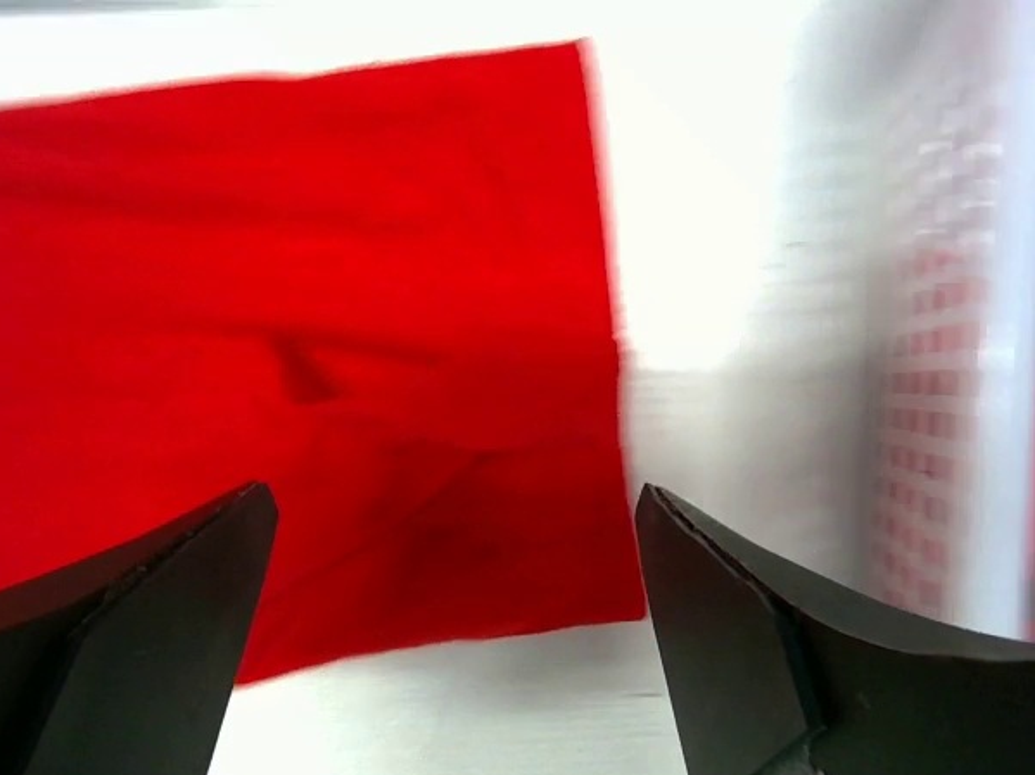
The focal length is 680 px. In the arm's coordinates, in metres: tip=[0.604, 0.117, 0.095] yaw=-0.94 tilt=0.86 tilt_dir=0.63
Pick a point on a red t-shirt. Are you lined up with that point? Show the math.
Red t-shirt: at (275, 294)
Going straight down, the gripper lands at: (465, 468)
Gap right in the picture: about -0.063 m
Gap up in the picture: about 0.057 m
Picture right, in the arm's axes = (cos(yaw), sin(yaw)) = (cos(-0.94), sin(-0.94)) = (0.590, -0.808)
Picture up, in the arm's axes = (-sin(yaw), cos(yaw)) = (0.808, 0.590)
Move = gap right * picture right + gap up * picture up = -0.063 * (0.590, -0.808) + 0.057 * (0.808, 0.590) = (0.009, 0.085) m
Target = tip + move = (0.604, 0.117) + (0.009, 0.085) = (0.613, 0.202) m
Distance to move = sqrt(0.009^2 + 0.085^2) = 0.085 m
Lined up (within 0.02 m)? 0.085 >= 0.02, so no
